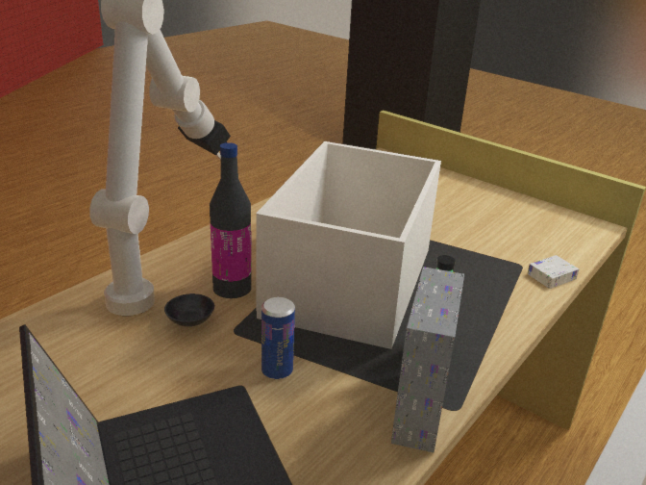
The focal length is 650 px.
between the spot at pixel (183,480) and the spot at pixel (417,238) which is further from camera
spot at pixel (417,238)
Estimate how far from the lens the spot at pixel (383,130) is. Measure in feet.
6.6
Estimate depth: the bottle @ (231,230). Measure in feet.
4.0
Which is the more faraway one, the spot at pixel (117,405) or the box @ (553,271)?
box @ (553,271)
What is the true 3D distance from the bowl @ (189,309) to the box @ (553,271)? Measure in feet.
2.5
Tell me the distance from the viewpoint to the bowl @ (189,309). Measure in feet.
4.1
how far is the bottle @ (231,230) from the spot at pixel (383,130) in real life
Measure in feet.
3.0
